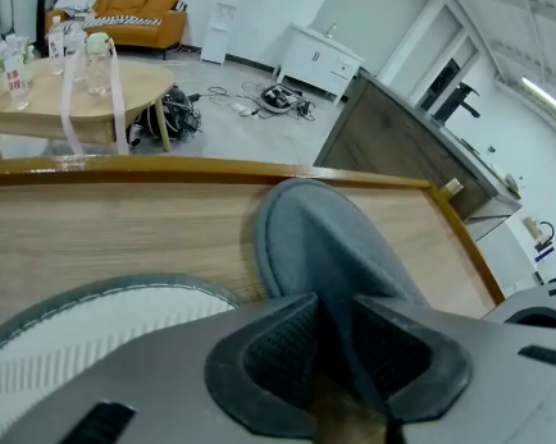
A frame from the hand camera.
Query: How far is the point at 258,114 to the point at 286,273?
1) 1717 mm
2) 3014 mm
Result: 1
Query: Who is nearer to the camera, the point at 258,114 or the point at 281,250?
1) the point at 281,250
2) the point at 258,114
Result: 1
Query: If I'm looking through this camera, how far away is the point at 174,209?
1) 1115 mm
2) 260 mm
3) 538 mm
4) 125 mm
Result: 4
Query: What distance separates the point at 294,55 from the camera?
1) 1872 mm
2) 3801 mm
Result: 1
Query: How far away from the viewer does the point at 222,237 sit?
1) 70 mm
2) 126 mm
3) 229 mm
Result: 2
